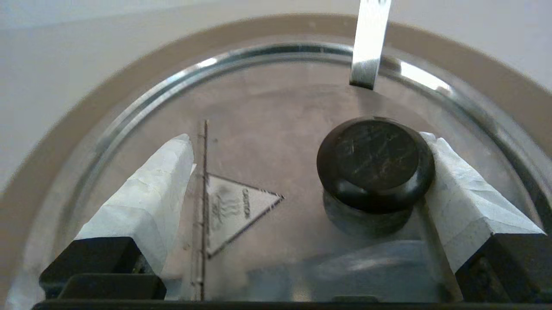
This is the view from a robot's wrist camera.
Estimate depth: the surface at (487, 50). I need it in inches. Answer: 7.5
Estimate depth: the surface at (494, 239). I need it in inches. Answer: 3.2
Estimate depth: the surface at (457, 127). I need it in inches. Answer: 6.5
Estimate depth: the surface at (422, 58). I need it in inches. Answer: 7.5
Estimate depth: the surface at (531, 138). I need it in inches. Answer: 5.8
